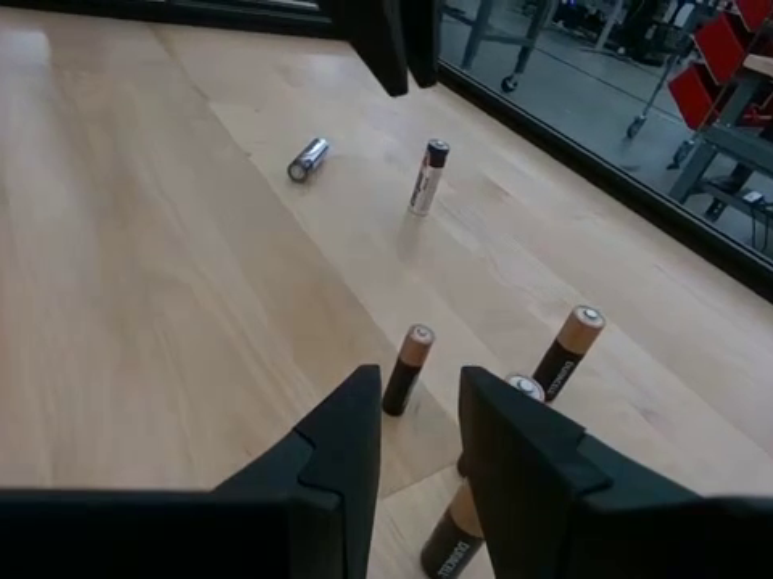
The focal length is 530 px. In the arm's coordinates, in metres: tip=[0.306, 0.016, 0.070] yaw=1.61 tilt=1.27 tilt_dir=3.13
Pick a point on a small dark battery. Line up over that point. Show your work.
Small dark battery: pixel (458, 537)
Going straight down, the gripper lands at: (364, 566)
Offset right in the picture ≈ 0.022 m
Offset up in the picture ≈ -0.002 m
Picture right, in the arm's axes = (cos(yaw), sin(yaw)) = (cos(1.61), sin(1.61)) = (-0.039, 0.999)
Picture up, in the arm's axes = (-sin(yaw), cos(yaw)) = (-0.999, -0.039)
Move = offset right × picture right + offset up × picture up = 0.022 × (-0.039, 0.999) + (-0.002) × (-0.999, -0.039) = (0.001, 0.022) m
New position = tip + move = (0.306, 0.016) + (0.001, 0.022) = (0.307, 0.038) m
Distance to move = √(0.001² + 0.022²) = 0.022 m
Already lined up (within 0.02 m)? 0.022 ≥ 0.02, so no
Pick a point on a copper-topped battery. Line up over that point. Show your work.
Copper-topped battery: pixel (419, 340)
Going straight down, the gripper lands at: (364, 566)
Offset right in the picture ≈ 0.011 m
Offset up in the picture ≈ 0.060 m
Picture right, in the arm's axes = (cos(yaw), sin(yaw)) = (cos(1.61), sin(1.61)) = (-0.039, 0.999)
Picture up, in the arm's axes = (-sin(yaw), cos(yaw)) = (-0.999, -0.039)
Move = offset right × picture right + offset up × picture up = 0.011 × (-0.039, 0.999) + 0.060 × (-0.999, -0.039) = (-0.060, 0.009) m
New position = tip + move = (0.306, 0.016) + (-0.060, 0.009) = (0.246, 0.025) m
Distance to move = √((-0.060)² + 0.009²) = 0.061 m
Already lined up (within 0.02 m)? 0.061 ≥ 0.02, so no
